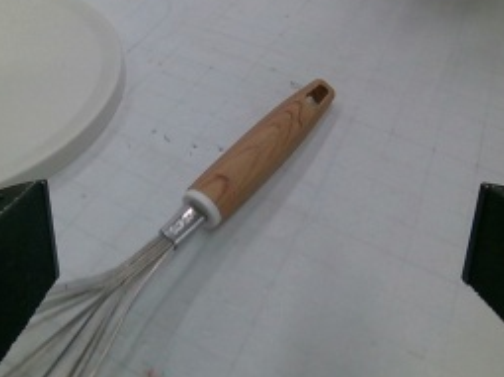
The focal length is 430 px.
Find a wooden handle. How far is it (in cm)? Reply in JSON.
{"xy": [240, 172], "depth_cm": 19.6}
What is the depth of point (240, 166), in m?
0.198
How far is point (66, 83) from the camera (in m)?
0.246
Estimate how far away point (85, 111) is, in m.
0.232
